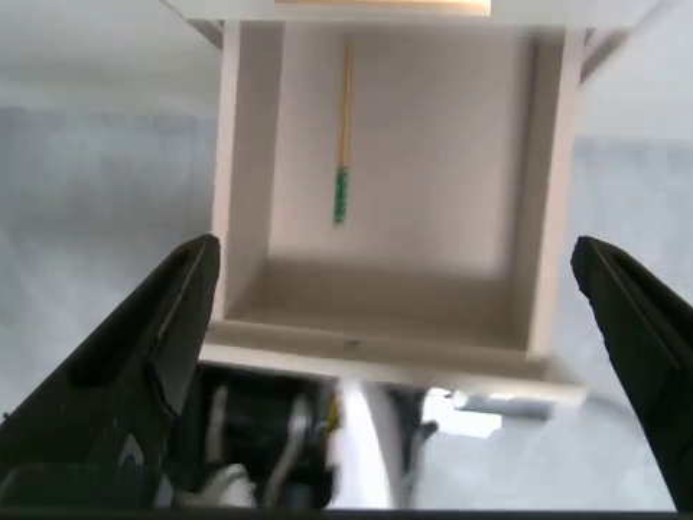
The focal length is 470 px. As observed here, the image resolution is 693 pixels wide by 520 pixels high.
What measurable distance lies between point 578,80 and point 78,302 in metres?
1.091

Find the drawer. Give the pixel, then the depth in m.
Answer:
(236,172), 0.485 m

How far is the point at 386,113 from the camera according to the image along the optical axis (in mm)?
573

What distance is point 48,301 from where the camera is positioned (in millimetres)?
1103

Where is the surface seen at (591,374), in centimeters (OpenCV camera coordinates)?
(46.6, 21.9, 87.0)

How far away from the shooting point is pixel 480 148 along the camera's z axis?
560 mm

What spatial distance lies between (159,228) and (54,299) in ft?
1.058

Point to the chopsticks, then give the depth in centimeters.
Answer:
[342,137], 58.4 centimeters

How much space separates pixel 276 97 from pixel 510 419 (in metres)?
0.728

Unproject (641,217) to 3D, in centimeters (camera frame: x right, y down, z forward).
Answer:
(54.7, -7.9, 84.2)

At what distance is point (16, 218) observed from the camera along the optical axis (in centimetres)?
108.4

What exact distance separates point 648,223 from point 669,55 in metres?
0.546

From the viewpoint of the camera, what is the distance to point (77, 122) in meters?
1.018

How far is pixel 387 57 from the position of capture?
0.564 metres

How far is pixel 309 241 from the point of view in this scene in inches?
24.10

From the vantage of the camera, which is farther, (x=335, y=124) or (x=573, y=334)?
(x=573, y=334)

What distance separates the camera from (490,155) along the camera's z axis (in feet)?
1.836

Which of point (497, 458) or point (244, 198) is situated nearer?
point (244, 198)
